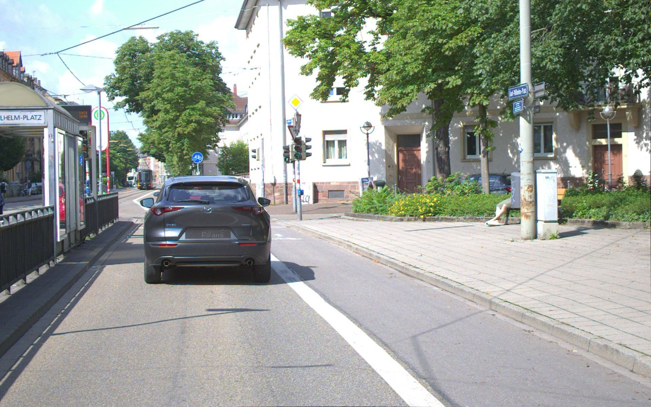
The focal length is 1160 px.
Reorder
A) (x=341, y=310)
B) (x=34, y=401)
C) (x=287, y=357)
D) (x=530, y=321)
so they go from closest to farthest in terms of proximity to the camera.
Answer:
(x=34, y=401), (x=287, y=357), (x=530, y=321), (x=341, y=310)

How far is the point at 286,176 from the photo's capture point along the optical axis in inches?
2193

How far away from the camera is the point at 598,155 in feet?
163

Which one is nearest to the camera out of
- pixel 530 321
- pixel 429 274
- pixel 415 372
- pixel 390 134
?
pixel 415 372

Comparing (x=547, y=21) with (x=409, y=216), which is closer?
(x=547, y=21)

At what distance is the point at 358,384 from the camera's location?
8597mm

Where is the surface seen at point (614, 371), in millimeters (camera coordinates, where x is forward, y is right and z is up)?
(9255, 2321, -1360)

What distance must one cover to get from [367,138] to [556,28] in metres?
28.0

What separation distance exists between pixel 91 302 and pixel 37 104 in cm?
592

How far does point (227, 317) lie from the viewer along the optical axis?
12620 millimetres

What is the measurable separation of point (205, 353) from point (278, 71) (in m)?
46.1

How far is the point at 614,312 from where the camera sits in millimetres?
11935

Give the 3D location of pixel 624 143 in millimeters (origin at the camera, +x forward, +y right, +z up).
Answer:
(49149, 12721, 2345)

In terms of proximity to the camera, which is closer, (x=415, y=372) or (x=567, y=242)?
(x=415, y=372)

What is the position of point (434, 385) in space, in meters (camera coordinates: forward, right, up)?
(8.56, 0.82, -1.36)

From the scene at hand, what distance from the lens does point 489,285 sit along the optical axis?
49.5 feet

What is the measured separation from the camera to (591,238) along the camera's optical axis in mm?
22355

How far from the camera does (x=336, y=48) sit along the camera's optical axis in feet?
157

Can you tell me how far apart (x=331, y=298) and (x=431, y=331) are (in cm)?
332

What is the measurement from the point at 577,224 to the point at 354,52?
2168 cm

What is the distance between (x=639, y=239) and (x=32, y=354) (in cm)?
1430

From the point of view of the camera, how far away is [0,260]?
1264cm
